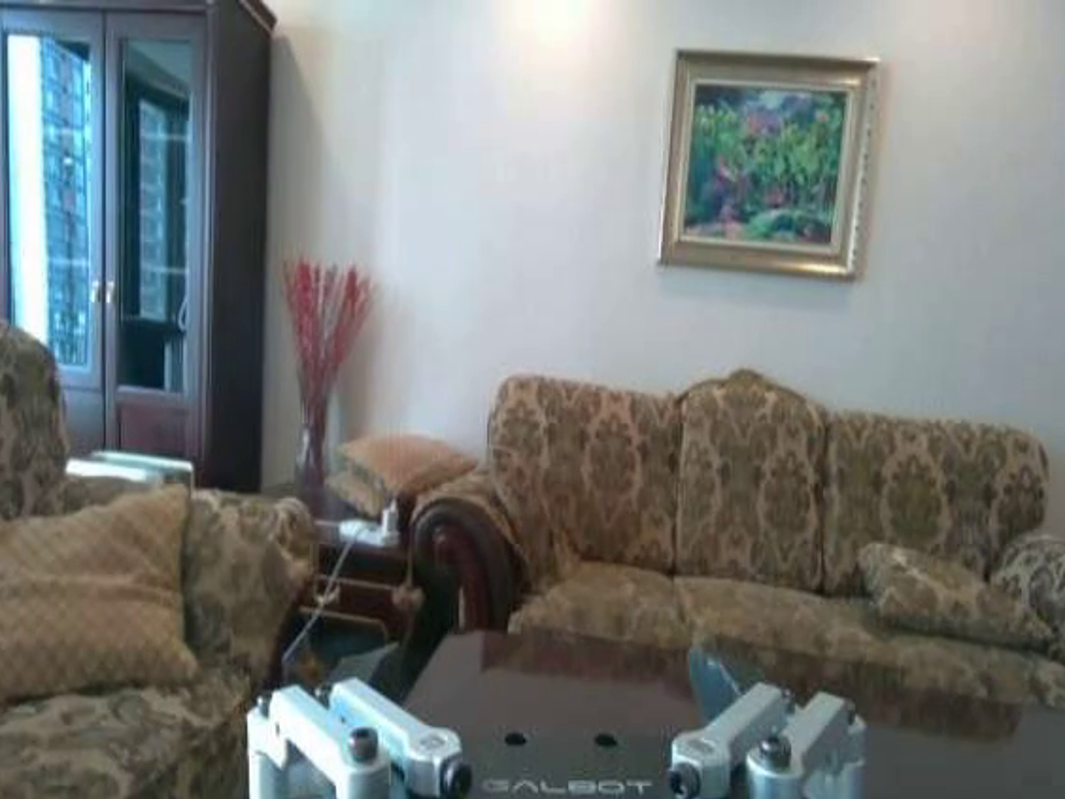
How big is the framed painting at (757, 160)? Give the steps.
Actual size ~ 78.8 cm
Edges: (669, 153), (867, 169)
Apparent size = sqrt((867 - 669)**2 + (169 - 153)**2) = 199 px
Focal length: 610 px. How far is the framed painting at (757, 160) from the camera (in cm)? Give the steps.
Distance = focal length * actual size / apparent size = 610 * 78.8 / 199 = 241.5 cm
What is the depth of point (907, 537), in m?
2.18
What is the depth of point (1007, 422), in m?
2.44
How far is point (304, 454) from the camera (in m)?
2.68
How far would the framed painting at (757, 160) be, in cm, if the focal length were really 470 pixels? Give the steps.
Distance = focal length * actual size / apparent size = 470 * 78.8 / 199 = 186.1 cm
